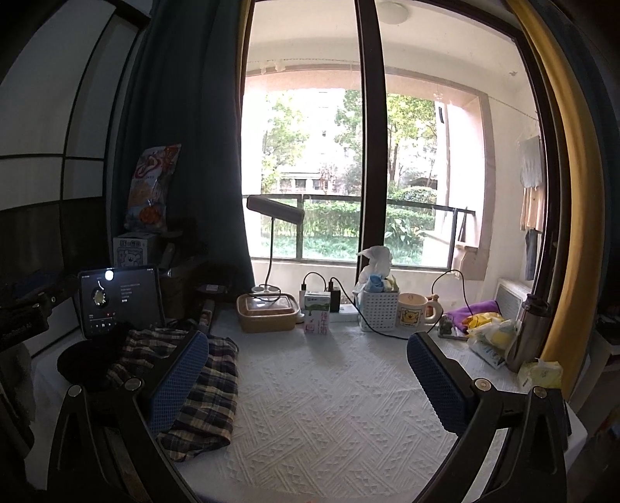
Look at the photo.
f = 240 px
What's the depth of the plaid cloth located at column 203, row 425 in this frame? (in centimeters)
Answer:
26.1 cm
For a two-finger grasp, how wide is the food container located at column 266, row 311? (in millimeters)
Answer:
161 mm
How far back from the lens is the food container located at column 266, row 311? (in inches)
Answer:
23.4 in
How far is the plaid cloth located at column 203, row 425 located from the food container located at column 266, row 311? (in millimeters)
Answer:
354 mm
